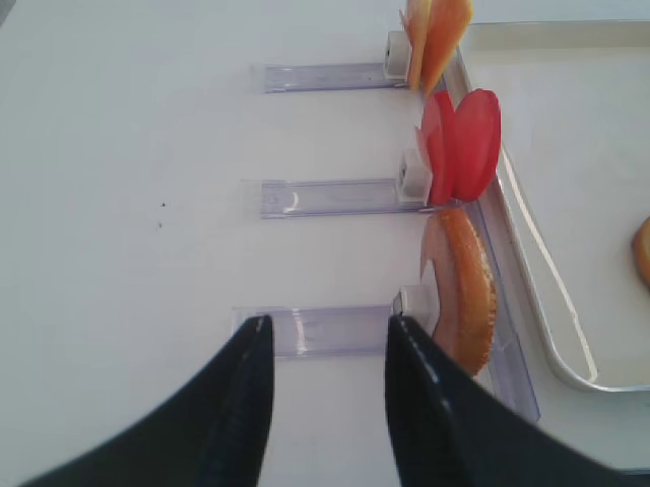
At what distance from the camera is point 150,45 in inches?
21.61

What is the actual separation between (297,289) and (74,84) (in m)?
0.339

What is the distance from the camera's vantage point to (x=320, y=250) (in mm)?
386

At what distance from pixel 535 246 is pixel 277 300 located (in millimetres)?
195

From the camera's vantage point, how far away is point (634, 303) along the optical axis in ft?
1.119

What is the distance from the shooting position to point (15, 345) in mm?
357

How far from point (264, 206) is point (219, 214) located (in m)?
0.037

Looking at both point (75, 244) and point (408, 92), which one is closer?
point (75, 244)

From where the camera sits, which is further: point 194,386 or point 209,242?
point 209,242

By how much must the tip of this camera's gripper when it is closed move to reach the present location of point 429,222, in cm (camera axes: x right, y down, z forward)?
(6.1, -2.7, 17.9)

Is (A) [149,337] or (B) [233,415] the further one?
(A) [149,337]

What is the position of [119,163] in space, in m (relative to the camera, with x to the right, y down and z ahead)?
(-0.186, -0.051, 0.450)

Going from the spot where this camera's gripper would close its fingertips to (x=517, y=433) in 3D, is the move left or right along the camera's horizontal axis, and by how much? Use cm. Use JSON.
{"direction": "right", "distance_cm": 2.6}

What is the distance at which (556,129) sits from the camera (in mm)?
441

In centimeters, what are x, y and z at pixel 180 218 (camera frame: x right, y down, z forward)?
(-12.0, -0.2, 41.1)

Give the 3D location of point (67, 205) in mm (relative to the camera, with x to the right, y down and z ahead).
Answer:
(-220, -13, 426)

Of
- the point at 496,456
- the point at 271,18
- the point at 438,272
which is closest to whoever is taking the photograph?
the point at 496,456

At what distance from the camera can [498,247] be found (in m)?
0.369

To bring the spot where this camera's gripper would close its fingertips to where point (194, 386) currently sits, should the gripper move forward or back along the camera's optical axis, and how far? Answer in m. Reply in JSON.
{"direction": "back", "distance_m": 0.037}

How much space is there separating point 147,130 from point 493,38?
1.161 feet

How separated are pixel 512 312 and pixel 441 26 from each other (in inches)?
9.32

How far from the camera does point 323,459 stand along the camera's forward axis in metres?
0.296

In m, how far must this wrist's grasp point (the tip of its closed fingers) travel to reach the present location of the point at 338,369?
0.219

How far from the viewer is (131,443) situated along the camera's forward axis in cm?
6.6

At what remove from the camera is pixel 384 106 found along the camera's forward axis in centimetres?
47.7

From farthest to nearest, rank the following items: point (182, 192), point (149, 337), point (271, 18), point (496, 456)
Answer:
point (271, 18) → point (182, 192) → point (149, 337) → point (496, 456)

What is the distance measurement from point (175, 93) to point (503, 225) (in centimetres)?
33.7
